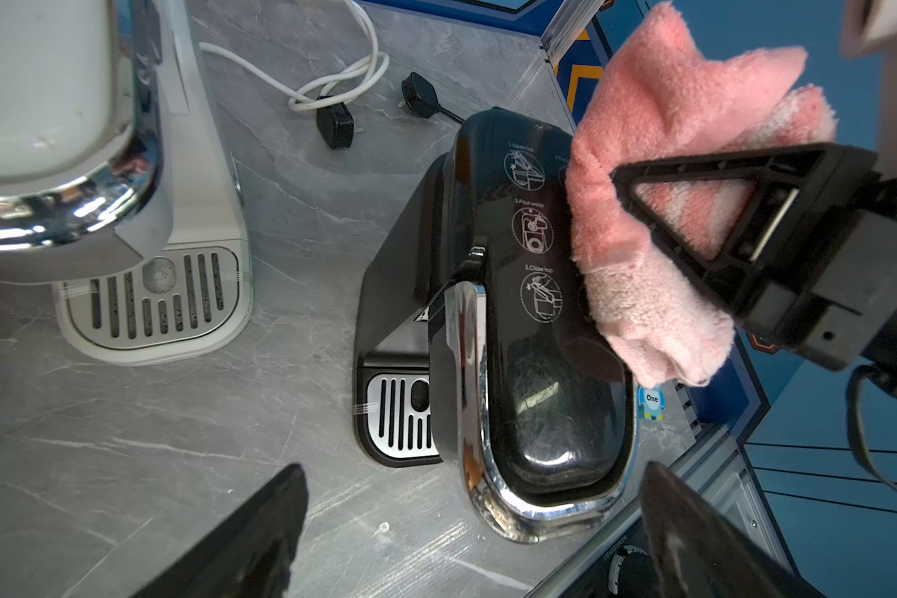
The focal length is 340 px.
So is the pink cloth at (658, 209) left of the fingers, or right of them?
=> Right
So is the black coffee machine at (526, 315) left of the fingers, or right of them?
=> Right
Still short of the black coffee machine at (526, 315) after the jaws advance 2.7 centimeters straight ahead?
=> Yes
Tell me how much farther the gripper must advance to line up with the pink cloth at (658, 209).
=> 10.0 centimeters
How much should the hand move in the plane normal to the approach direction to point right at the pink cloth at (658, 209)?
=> 8.8 centimeters right and 4.6 centimeters up
